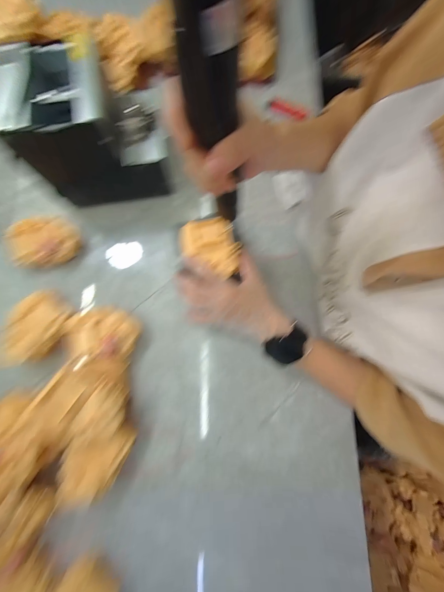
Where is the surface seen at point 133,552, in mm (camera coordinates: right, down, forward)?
(-116, 336, 285)

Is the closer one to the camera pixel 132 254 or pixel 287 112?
pixel 132 254

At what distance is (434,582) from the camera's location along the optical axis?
0.408m

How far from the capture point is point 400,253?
0.192 m

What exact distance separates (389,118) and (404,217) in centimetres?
10.6

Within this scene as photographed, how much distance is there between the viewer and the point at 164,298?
1.168ft

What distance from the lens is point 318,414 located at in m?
0.326

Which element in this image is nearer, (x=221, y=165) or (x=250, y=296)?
(x=221, y=165)

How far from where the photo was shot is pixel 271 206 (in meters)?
0.393

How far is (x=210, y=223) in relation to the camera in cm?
32.1

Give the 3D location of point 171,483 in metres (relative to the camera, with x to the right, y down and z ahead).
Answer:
(-0.071, 0.264, 0.307)

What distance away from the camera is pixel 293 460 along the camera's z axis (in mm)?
315

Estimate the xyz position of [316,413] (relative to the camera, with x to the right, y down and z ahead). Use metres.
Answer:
(0.138, 0.174, 0.326)

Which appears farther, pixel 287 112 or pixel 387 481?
pixel 387 481

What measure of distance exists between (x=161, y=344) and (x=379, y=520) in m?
0.558

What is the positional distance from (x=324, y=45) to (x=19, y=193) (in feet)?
3.759

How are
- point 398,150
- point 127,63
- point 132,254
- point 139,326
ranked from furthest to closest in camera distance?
point 127,63, point 132,254, point 139,326, point 398,150

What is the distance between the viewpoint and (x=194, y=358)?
1.126ft

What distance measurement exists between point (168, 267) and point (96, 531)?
1.209 ft

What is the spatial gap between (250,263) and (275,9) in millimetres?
472

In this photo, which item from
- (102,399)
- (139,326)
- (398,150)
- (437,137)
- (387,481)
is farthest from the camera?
(387,481)

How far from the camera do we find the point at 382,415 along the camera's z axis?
0.262m

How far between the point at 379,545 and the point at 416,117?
0.703 meters
